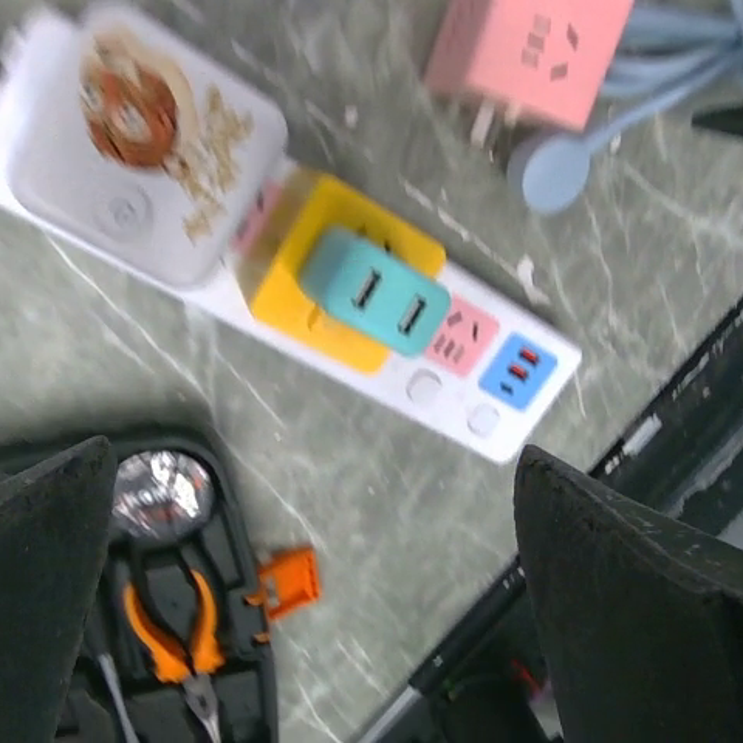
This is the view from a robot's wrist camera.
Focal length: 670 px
the teal plug is the destination; in depth from the camera, the black tool case at (x=167, y=712) goes closer
Vertical direction in the photo, the black tool case at (x=167, y=712) to the teal plug: up.
If the robot picked up the teal plug, it would carry it to the black tool case at (x=167, y=712) by moving it to the left in the frame.
